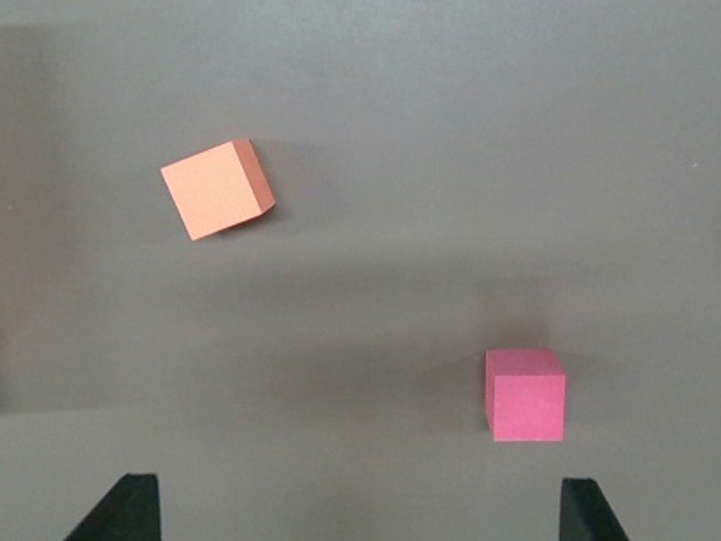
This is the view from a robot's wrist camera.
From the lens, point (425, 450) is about 0.636 metres away.
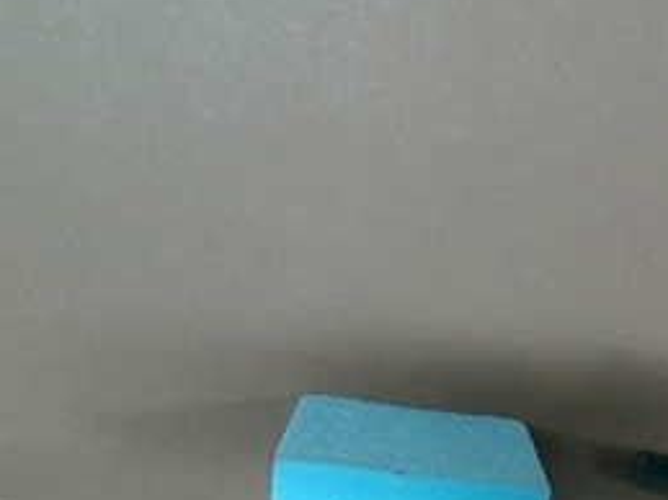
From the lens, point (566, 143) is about 0.255 metres away.
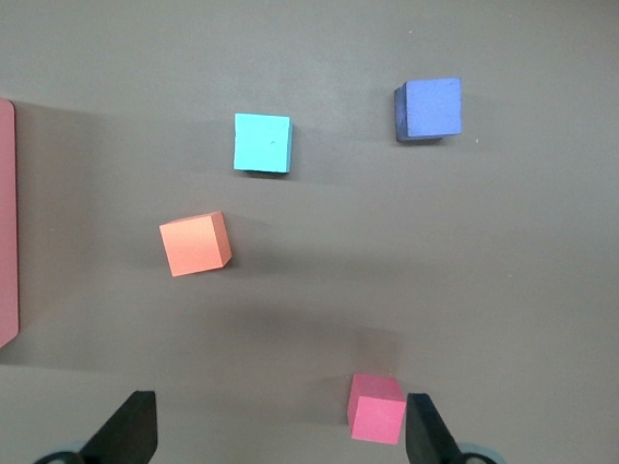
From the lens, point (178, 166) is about 0.518 metres away.
